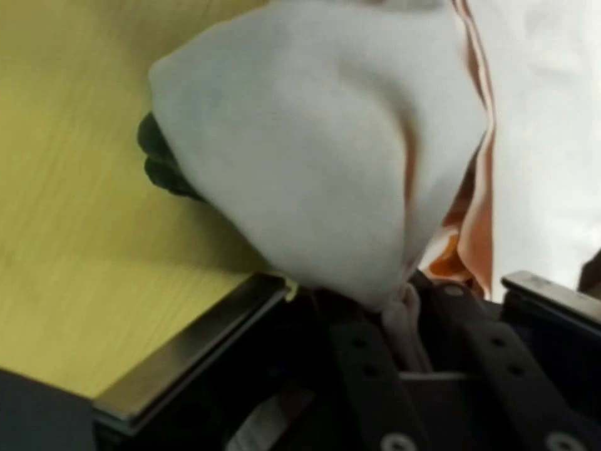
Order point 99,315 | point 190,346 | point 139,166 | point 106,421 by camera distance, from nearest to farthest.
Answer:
point 106,421
point 190,346
point 139,166
point 99,315

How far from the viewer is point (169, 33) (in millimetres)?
242

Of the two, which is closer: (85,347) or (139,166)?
(139,166)

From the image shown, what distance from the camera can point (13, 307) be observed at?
30.4 cm

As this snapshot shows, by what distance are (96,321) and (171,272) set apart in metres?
0.067

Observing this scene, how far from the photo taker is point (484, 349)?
0.094 metres

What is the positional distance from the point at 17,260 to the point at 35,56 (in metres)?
0.128

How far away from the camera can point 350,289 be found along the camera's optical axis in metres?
0.130

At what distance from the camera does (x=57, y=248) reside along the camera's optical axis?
0.288 m

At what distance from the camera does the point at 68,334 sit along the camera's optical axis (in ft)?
1.041

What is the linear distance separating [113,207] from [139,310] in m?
0.078

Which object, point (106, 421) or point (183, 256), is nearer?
point (106, 421)

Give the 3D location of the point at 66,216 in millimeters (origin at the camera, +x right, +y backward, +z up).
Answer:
(-144, -280, 6)

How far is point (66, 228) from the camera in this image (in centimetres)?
28.3

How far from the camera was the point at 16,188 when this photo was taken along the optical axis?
10.61 inches

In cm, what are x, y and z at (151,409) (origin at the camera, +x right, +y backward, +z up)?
(-2.7, -8.2, -3.3)

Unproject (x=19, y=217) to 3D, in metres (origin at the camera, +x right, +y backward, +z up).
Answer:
(-0.172, -0.277, 0.005)

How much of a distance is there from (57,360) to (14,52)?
0.208 meters

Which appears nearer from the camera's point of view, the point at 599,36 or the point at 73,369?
the point at 599,36

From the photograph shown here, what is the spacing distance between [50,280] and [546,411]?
0.987 feet

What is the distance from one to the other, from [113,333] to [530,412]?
0.984 ft

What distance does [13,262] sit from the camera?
29.0cm

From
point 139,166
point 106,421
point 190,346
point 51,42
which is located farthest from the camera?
point 139,166
